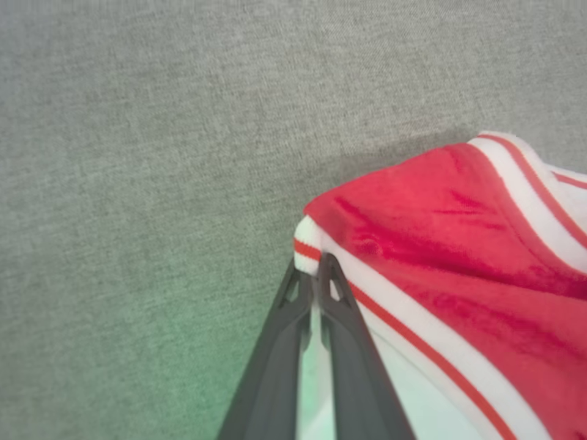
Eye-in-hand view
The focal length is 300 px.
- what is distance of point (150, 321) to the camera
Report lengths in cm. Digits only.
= 11.2
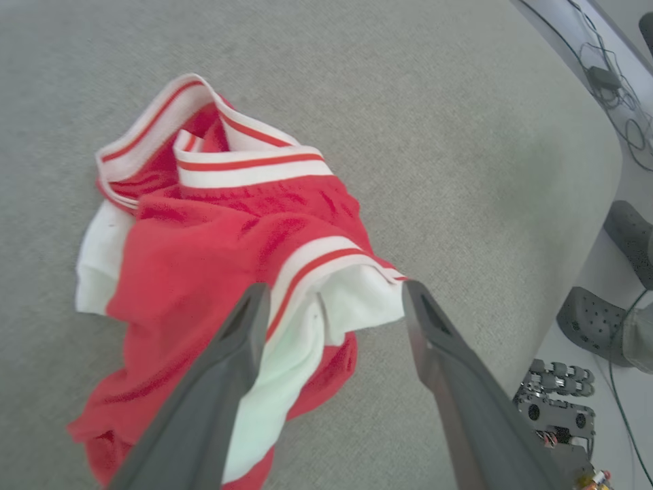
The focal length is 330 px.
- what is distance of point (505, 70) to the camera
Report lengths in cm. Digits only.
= 36.4
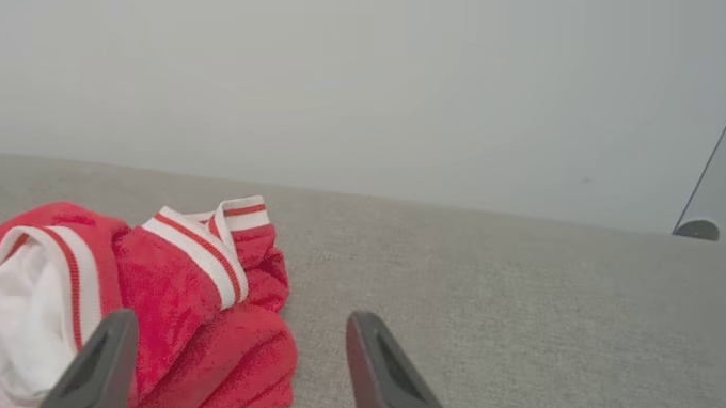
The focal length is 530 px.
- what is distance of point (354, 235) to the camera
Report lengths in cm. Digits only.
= 36.7
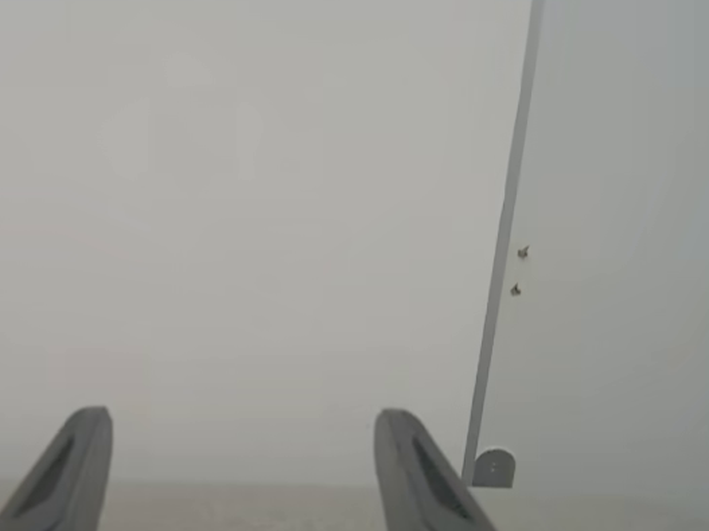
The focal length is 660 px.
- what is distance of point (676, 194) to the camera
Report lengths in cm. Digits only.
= 67.8
